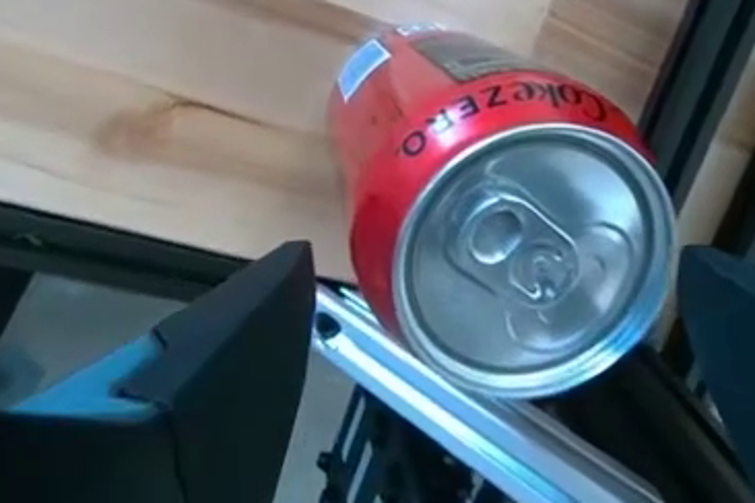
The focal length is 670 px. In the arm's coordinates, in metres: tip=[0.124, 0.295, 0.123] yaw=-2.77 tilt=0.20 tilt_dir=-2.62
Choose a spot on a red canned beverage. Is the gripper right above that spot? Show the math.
Red canned beverage: at (479, 176)
Where the gripper would land: (494, 236)
Error right in the image ≈ -0.003 m
Error up in the image ≈ 0.012 m
Image right, in the arm's axes = (cos(yaw), sin(yaw)) = (cos(-2.77), sin(-2.77)) = (-0.932, -0.363)
Image up, in the arm's axes = (-sin(yaw), cos(yaw)) = (0.363, -0.932)
Move = error right × image right + error up × image up = -0.003 × (-0.932, -0.363) + 0.012 × (0.363, -0.932) = (0.007, -0.010) m
New position = tip + move = (0.124, 0.295) + (0.007, -0.010) = (0.131, 0.285) m
Length of the move = √(0.007² + (-0.010)²) = 0.012 m
Lined up (within 0.02 m)? 0.012 < 0.02, so yes
